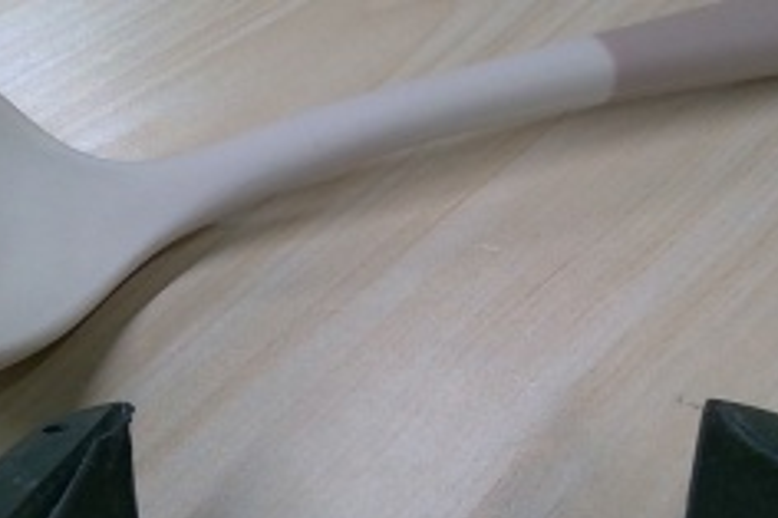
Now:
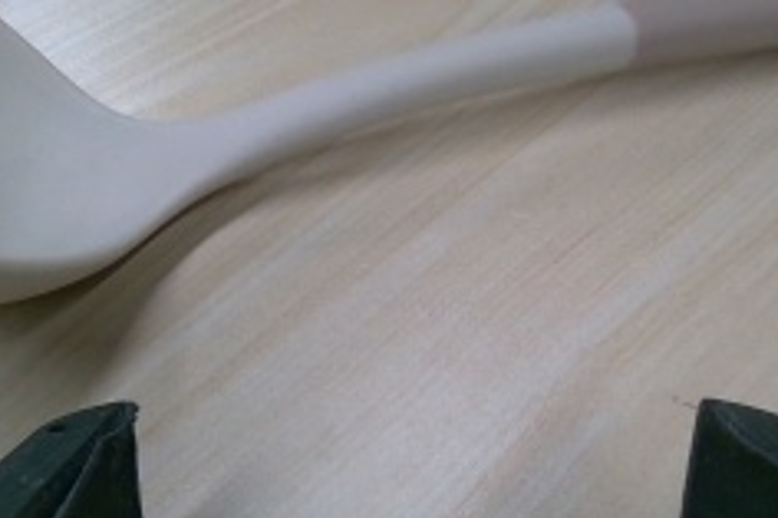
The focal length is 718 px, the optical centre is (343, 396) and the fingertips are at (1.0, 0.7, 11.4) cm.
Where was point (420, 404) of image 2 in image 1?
[391, 452]
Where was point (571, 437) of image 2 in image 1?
[552, 476]
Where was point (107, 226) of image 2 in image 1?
[69, 285]
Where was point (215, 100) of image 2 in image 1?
[179, 136]
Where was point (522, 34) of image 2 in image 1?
[494, 71]
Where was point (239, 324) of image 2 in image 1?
[202, 372]
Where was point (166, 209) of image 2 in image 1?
[128, 262]
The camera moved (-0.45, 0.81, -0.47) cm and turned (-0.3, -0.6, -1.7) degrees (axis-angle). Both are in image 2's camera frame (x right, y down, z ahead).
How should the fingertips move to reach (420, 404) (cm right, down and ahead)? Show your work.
Match in image 1: (391, 452)
Lens distortion: small
Corrected for the turn = (391, 452) rotated by (0.3, 0.6, 1.7) degrees = (397, 450)
Disparity in y = 450 − 404 = 46 px
Pixels from centre = 450 − 396 = 54 px
Depth = (focal length × move down − pixels from centre × move ahead) / disparity = (718 × 0.81 − 54 × (-0.47)) / 46 = (581.58 − (-25.38)) / 46 = 606.96 / 46 = 13.2 cm
Right of the camera = (x − centre x) × depth / focal length = (420 − 343) × 13.2 / 718 = 1.4 cm
Down from the camera = (y − centre y) × depth / focal length = (404 − 396) × 13.2 / 718 = 0.1 cm
Offset = (right, down, depth) − fingertips = (1.4, 0.1, 13.2) − (1.0, 0.7, 11.4) = (0.4, -0.6, 1.8) cm
Would closing now pinch that exact spot? no
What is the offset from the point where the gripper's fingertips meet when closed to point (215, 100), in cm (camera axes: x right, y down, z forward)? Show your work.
Match in image 1: (179, 136)
Lens distortion: small
Corrected for the turn = (179, 136) rotated by (0.3, 0.6, 1.7) degrees = (194, 128)
Disparity in y = 128 − 100 = 28 px
Pixels from centre = 128 − 396 = -268 px
Depth = (focal length × move down − pixels from centre × move ahead) / disparity = (718 × 0.81 − (-268) × (-0.47)) / 28 = (581.58 − 125.96) / 28 = 455.62 / 28 = 16.3 cm
Right of the camera = (x − centre x) × depth / focal length = (215 − 343) × 16.3 / 718 = -2.9 cm
Down from the camera = (y − centre y) × depth / focal length = (100 − 396) × 16.3 / 718 = -6.7 cm
Offset = (right, down, depth) − fingertips = (-2.9, -6.7, 16.3) − (1.0, 0.7, 11.4) = (-3.9, -7.4, 4.9) cm
Would closing now pinch that exact spot? no
